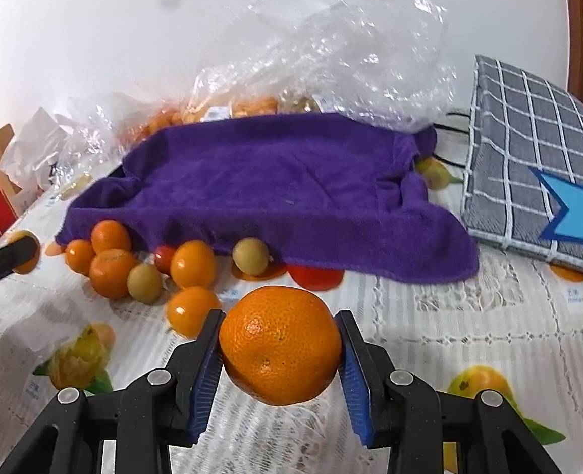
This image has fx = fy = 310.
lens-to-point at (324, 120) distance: 35 centimeters
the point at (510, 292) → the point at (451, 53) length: 44 centimeters
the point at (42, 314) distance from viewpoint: 20 centimeters
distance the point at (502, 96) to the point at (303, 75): 28 centimeters
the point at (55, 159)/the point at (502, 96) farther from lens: the point at (55, 159)
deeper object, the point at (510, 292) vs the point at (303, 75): the point at (303, 75)
